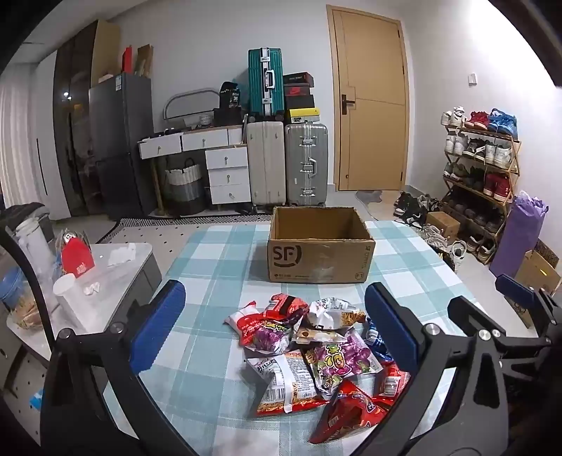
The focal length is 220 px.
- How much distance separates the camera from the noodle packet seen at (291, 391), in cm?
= 21.4
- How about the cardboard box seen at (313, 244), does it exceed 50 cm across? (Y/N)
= N
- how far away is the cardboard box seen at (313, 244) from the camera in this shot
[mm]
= 467
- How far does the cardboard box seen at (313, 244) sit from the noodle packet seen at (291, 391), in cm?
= 31.1
